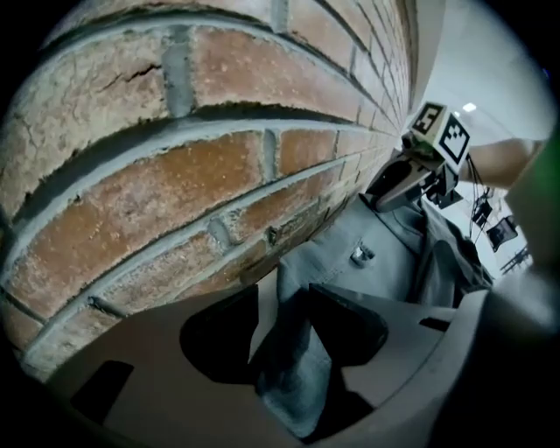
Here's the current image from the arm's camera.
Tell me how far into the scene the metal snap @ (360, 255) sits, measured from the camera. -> about 137 millimetres
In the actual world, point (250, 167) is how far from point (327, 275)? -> about 119 millimetres
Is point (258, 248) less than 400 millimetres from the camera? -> yes
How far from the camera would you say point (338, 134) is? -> about 155 millimetres
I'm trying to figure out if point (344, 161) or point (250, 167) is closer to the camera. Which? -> point (250, 167)
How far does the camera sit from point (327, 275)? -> about 122 millimetres
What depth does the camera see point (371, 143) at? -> about 315 millimetres
